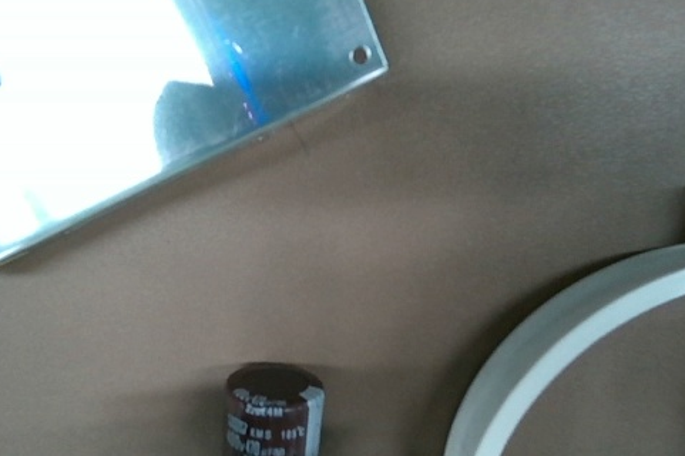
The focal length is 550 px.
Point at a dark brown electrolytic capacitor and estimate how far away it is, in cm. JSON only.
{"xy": [275, 399], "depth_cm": 15.5}
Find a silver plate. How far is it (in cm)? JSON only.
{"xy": [32, 91], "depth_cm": 11.8}
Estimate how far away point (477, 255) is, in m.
0.17
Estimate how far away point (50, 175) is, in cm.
12.4
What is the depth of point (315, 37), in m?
0.12
